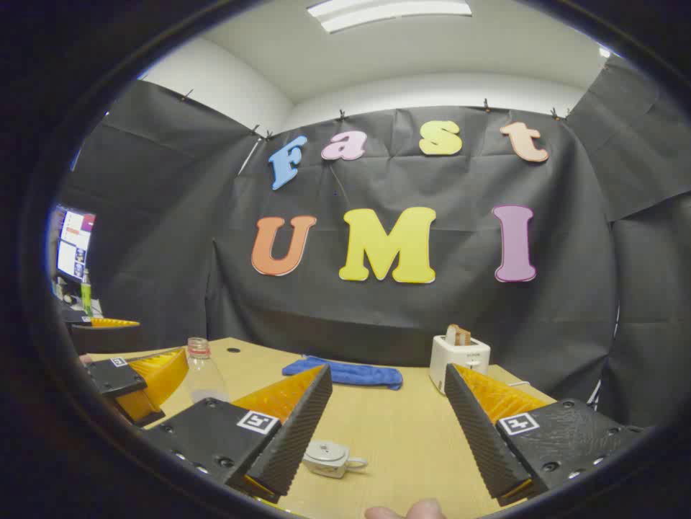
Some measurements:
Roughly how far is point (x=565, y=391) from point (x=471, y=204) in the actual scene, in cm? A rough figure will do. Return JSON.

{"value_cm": 91}

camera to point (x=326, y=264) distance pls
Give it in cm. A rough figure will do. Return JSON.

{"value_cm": 89}

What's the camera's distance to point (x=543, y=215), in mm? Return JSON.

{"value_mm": 570}

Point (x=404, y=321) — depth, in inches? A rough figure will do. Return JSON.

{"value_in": 29}

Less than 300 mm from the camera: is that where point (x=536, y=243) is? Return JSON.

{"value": false}

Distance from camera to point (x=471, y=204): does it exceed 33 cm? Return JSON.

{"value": true}

